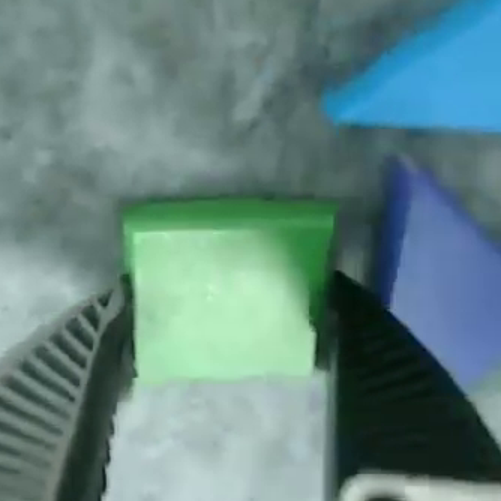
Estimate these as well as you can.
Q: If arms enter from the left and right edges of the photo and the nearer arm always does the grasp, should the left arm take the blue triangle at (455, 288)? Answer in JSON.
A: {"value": "no"}
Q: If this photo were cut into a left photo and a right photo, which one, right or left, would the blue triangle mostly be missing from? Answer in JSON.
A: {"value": "left"}
